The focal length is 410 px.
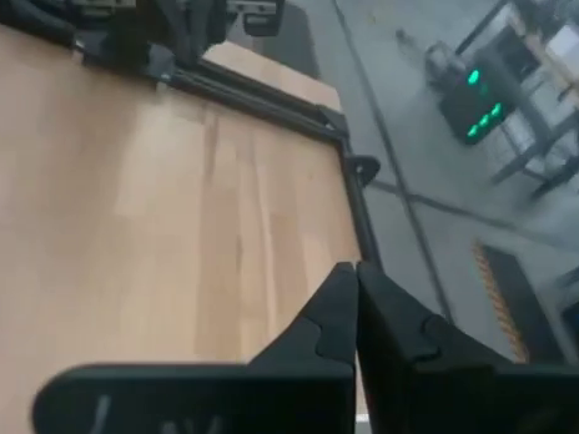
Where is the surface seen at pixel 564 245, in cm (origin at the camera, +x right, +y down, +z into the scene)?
(226.0, 23.0, 317.5)

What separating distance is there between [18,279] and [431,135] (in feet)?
10.661

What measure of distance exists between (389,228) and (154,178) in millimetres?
1863

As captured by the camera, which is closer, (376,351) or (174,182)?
(376,351)

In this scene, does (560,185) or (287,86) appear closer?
(287,86)

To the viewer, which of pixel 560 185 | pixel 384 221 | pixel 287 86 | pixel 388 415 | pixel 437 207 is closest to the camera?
pixel 388 415

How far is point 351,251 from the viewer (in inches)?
22.99

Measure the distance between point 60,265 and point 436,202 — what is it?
100.15 inches

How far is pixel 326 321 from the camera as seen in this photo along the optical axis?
0.070 m

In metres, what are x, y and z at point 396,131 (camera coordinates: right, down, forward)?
(0.790, -0.631, 2.949)

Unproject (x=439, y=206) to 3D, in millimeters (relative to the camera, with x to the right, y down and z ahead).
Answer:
(997, -70, 2624)

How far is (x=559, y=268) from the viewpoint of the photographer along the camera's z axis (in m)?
2.925

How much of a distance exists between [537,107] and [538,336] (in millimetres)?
1798

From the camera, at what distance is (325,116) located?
28.60 inches

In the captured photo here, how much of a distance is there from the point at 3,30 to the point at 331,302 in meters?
0.603

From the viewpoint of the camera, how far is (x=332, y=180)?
661mm

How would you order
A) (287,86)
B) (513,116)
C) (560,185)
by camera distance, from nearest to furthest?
(287,86), (513,116), (560,185)

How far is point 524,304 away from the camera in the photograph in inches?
95.57

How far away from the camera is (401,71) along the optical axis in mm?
3718

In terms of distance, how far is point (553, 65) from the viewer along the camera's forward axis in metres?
3.023

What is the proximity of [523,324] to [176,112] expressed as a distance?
2.434 meters

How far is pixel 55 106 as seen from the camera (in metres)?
0.479
